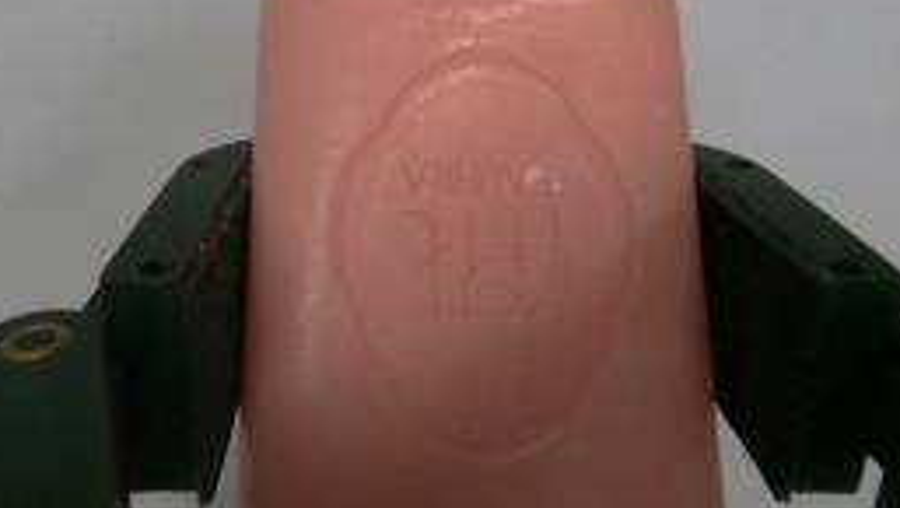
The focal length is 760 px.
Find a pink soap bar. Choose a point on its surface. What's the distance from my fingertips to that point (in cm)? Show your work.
Where the fingertips would meet: pixel (446, 205), depth ≈ 11.4 cm
Pink soap bar: pixel (481, 432), depth ≈ 7.6 cm
Ahead = object depth − fingertip depth = 7.6 − 11.4 = -3.8 cm
Right of the fingertips ≈ 0.0 cm
Down from the fingertips ≈ 2.0 cm
Straight-line distance = √(ahead² + right² + down²) = √((-3.8)² + 0.0² + 2.0²) = 4.3 cm
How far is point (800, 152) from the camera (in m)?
0.15
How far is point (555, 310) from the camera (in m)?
0.08
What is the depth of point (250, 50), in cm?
15.4
